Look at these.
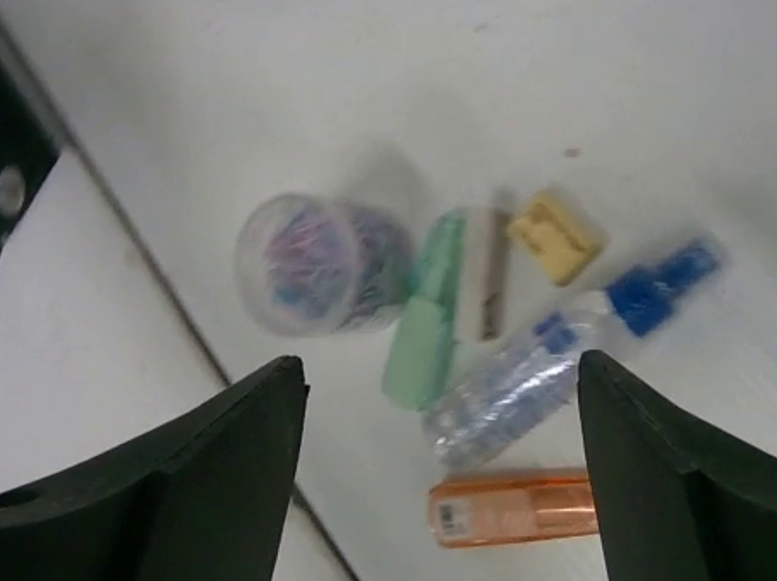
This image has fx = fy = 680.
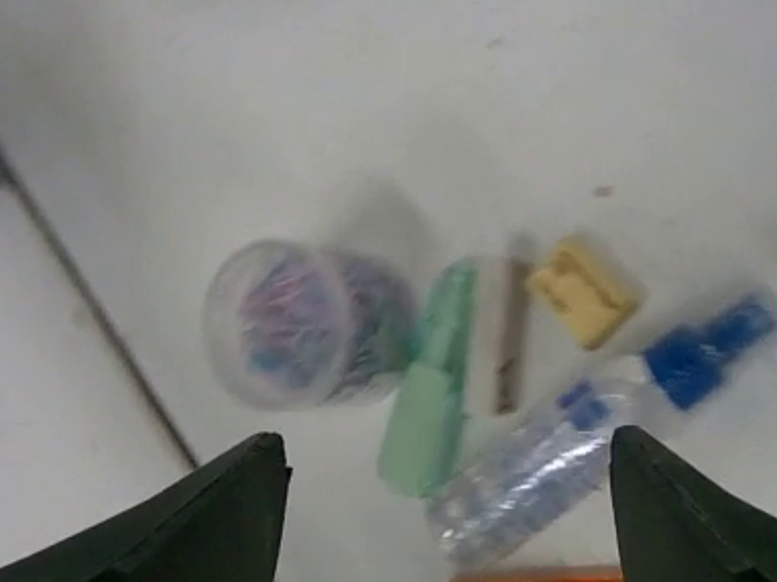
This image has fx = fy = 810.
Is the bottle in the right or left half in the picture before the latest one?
Right
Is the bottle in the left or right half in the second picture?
Right
